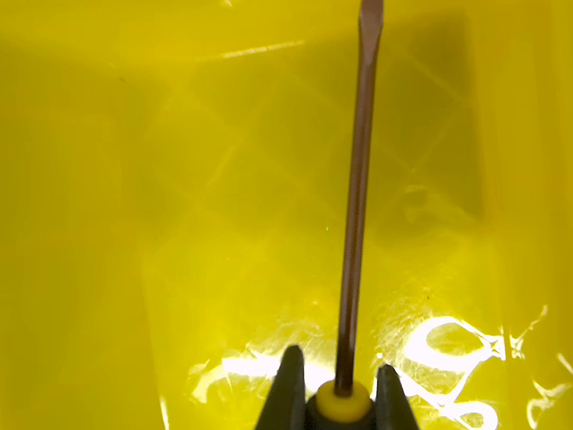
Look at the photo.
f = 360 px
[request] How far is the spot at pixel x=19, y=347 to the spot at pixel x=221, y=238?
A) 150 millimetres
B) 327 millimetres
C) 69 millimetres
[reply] C)
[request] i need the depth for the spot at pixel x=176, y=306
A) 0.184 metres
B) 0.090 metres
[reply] A)
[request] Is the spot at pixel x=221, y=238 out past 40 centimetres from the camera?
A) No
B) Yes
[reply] A)
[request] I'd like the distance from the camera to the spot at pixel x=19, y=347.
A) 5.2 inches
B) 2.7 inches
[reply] A)
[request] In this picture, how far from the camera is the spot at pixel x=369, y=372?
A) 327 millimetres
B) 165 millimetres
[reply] B)
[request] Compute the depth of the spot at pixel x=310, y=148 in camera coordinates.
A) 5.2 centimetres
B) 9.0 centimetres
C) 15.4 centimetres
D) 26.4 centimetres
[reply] C)
